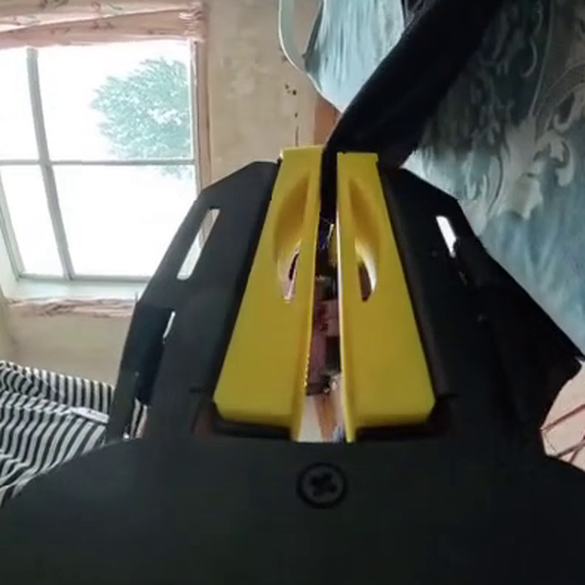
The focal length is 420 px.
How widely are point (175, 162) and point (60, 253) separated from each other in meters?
1.769

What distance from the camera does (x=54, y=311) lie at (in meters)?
4.186

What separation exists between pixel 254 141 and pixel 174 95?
2.607ft

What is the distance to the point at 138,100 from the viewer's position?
3.168m

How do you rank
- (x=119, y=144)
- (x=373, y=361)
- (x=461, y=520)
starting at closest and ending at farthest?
(x=461, y=520) → (x=373, y=361) → (x=119, y=144)

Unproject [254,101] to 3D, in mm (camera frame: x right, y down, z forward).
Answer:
(-326, -1498, 3084)

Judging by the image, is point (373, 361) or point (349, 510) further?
point (373, 361)

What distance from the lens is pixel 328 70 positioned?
0.804 metres

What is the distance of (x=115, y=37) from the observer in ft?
8.385

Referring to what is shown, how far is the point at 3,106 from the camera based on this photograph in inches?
124.86

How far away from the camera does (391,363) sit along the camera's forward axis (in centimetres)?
7.2

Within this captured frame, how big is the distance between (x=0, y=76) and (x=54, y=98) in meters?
0.630

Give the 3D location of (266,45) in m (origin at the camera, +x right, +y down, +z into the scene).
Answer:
(-0.230, -1.850, 2.787)

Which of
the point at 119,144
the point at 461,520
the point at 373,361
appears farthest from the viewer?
the point at 119,144

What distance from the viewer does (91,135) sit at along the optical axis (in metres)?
3.379

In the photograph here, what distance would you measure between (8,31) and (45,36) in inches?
15.76

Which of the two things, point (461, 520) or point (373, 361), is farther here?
point (373, 361)

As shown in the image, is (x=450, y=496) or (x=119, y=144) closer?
(x=450, y=496)

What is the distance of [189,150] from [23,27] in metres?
1.804

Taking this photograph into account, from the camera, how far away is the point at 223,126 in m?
3.208

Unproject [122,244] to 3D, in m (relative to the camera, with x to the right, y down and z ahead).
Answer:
(-1.747, -0.423, 4.123)

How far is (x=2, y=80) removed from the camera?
3.016m

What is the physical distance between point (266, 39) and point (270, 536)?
3.328 metres
